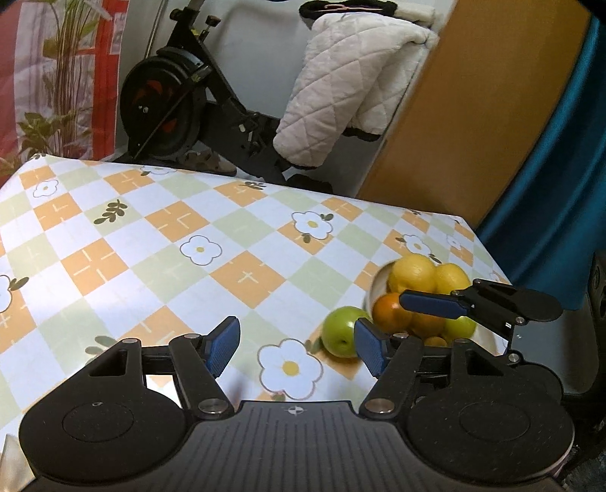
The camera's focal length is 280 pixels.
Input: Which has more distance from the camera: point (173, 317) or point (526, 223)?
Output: point (526, 223)
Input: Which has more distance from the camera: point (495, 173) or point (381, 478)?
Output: point (495, 173)
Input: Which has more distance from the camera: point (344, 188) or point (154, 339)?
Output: point (344, 188)
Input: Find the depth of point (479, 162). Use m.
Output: 0.529 meters
